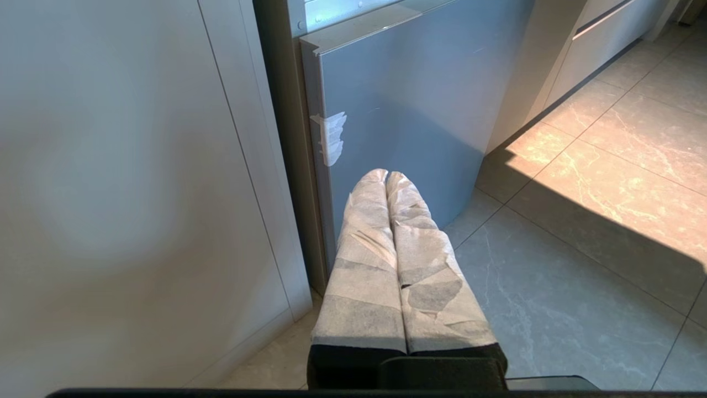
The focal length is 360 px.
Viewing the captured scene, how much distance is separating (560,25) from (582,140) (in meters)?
0.593

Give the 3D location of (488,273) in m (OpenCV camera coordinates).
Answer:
(0.425, 0.218, 1.128)

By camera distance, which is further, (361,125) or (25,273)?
(361,125)

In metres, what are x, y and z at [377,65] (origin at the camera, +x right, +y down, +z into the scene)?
(0.036, -0.203, 0.526)

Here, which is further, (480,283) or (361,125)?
(480,283)

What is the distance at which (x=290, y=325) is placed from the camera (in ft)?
3.324

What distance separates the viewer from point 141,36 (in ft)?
1.174

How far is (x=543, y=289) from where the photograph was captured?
108.6cm

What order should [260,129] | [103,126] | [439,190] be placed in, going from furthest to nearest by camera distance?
[439,190] > [260,129] > [103,126]

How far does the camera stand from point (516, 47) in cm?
83.0

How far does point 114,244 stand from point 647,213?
1.588m

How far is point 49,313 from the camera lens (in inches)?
18.17

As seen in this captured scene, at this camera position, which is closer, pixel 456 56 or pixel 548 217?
pixel 456 56

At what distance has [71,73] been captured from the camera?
1.100 feet

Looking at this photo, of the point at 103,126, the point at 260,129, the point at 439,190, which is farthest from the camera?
the point at 439,190

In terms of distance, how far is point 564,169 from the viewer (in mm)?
1431

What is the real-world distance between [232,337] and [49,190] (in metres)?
0.547

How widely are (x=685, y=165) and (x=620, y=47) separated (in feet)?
2.713

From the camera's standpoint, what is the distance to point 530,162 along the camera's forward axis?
4.806 ft

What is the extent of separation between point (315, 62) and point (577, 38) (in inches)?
53.00

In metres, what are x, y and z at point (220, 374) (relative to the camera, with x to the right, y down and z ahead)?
(-0.330, 0.422, 0.888)

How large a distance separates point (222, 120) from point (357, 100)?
0.635 feet

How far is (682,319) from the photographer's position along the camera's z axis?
1015 mm
